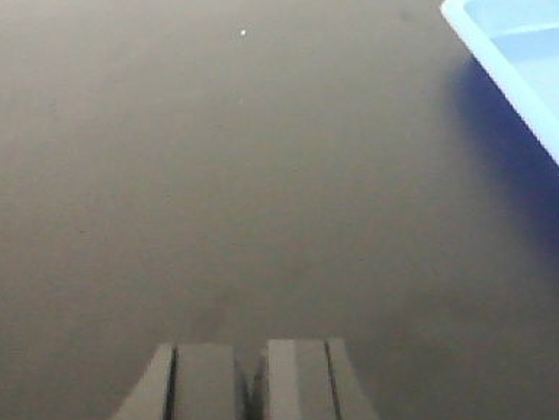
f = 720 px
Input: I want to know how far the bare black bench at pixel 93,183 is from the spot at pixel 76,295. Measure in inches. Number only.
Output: 3.8
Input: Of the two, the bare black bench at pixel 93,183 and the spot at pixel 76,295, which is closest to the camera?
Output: spot at pixel 76,295
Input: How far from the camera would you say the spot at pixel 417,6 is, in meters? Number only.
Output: 0.562
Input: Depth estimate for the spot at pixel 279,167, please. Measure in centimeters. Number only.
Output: 39.8
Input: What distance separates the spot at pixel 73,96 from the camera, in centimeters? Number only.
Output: 50.3
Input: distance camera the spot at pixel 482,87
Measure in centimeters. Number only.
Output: 44.2
